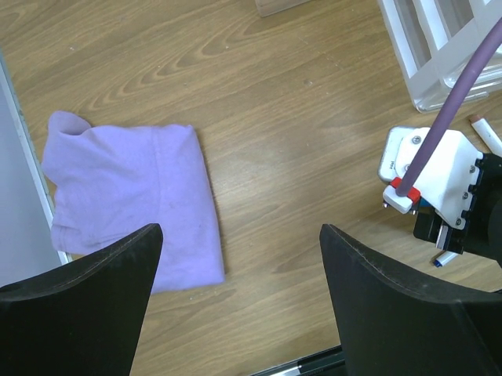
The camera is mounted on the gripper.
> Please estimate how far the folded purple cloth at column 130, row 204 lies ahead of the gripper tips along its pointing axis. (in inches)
roughly 5.3 in
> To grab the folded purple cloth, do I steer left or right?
left
